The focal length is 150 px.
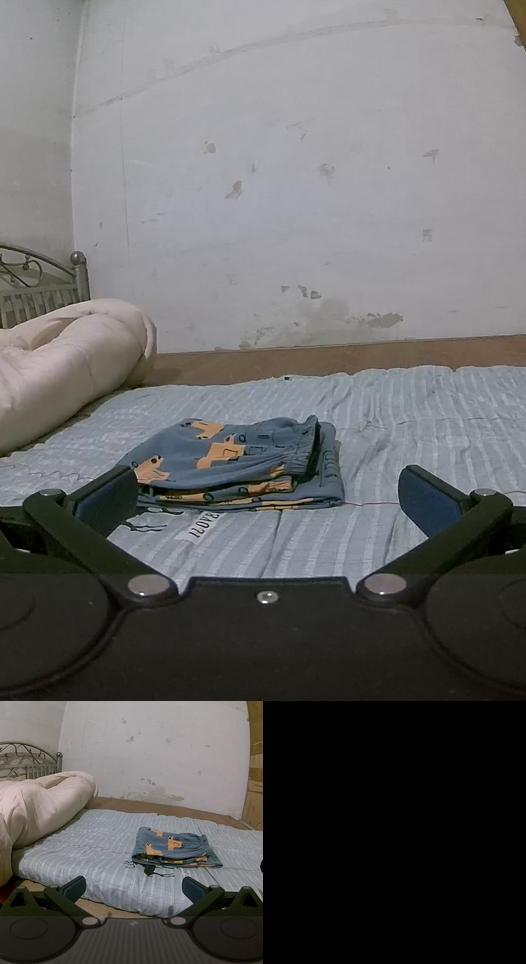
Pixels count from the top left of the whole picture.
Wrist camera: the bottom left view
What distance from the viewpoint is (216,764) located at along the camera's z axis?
4.439ft

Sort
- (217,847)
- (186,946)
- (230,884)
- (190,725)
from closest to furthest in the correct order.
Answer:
(186,946), (230,884), (217,847), (190,725)

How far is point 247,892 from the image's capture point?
0.229 ft

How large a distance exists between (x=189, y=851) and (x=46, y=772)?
6.002 ft

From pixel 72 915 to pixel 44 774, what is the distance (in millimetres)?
1892

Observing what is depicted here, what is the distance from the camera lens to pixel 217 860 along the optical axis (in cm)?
36.0

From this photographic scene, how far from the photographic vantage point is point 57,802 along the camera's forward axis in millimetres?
523

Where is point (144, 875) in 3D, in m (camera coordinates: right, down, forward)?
(0.026, 0.088, 0.295)

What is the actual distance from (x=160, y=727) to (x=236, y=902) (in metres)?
1.795

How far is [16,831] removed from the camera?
311mm

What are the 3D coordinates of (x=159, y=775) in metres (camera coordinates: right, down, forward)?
(0.305, -0.636, 1.552)

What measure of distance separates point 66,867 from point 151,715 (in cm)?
179.3

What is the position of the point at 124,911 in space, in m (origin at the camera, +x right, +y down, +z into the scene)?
(-0.015, 0.156, 0.270)

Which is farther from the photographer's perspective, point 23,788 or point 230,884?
point 23,788

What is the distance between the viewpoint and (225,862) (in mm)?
377

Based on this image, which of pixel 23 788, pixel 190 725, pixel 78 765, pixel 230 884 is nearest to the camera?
pixel 230 884

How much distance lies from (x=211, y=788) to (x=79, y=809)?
1421mm

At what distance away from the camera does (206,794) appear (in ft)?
4.900

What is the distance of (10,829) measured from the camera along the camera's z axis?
0.280 meters

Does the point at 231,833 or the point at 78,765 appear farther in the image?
the point at 78,765

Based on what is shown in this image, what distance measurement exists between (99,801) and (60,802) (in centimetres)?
95.8

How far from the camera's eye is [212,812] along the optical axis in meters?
1.541

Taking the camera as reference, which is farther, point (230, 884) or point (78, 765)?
point (78, 765)
